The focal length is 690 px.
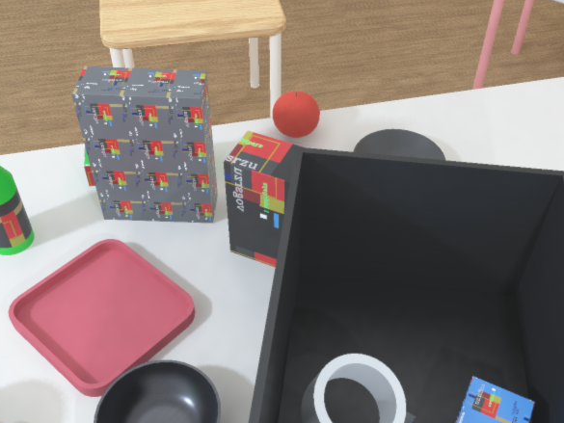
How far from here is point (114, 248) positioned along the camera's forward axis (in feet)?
3.106

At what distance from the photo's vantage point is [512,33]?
2490 mm

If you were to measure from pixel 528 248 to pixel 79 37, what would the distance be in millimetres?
2013

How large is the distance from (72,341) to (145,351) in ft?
0.314

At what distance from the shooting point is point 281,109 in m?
1.075

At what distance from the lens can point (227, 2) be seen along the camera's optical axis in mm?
1725

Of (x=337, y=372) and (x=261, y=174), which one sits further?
(x=261, y=174)

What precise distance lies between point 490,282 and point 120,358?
46.8 centimetres

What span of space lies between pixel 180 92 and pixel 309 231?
0.756 ft

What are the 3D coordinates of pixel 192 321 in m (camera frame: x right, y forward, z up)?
(-0.111, 0.871, -0.136)

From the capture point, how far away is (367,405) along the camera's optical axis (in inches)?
31.08

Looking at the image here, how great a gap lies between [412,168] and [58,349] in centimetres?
46.8

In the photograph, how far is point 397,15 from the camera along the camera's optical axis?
2.565m

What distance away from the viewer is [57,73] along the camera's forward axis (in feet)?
7.517

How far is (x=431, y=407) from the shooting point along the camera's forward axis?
787 mm

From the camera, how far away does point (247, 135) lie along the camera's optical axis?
0.864 m

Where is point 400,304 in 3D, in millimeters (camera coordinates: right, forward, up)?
(152, 887, -119)

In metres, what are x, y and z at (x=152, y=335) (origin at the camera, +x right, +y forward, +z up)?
(-0.157, 0.855, -0.151)

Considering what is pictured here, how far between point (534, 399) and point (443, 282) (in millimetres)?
186
